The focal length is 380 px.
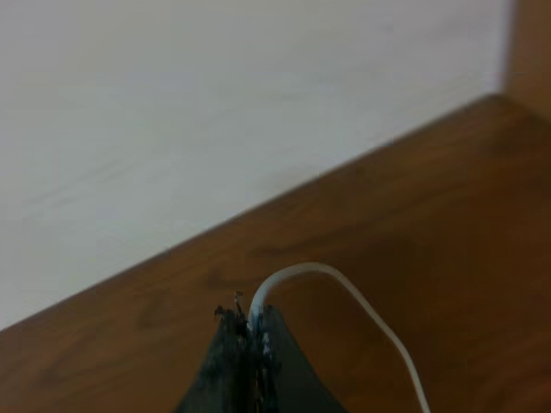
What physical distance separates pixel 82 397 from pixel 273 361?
1.416 ft

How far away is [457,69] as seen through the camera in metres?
0.48

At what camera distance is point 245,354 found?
0.244ft

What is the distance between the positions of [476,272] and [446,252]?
3.3 cm

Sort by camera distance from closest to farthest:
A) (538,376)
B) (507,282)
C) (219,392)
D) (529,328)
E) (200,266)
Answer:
1. (219,392)
2. (538,376)
3. (529,328)
4. (507,282)
5. (200,266)

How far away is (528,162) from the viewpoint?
45.3 cm

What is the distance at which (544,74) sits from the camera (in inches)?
18.53

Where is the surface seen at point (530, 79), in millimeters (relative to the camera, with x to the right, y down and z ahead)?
(311, -156, 487)

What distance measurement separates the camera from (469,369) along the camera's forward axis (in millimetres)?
328

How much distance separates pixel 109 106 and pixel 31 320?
1.096 feet

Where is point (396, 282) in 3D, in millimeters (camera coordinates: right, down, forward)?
(122, 77, 396)

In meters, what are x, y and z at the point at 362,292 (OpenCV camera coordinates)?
(0.088, 0.089, 0.396)

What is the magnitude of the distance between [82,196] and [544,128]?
0.55 m

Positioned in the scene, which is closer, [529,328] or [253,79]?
[529,328]

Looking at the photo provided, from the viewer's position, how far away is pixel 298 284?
42.1 centimetres

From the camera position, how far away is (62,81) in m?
0.34

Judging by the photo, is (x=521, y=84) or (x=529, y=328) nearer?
(x=529, y=328)

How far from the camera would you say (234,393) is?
0.06m

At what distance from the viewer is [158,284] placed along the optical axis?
0.47m

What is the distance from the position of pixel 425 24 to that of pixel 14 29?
0.41m

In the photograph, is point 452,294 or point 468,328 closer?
point 468,328

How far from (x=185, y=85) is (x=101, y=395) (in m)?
0.34

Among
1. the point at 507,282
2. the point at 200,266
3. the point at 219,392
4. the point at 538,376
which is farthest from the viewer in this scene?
the point at 200,266
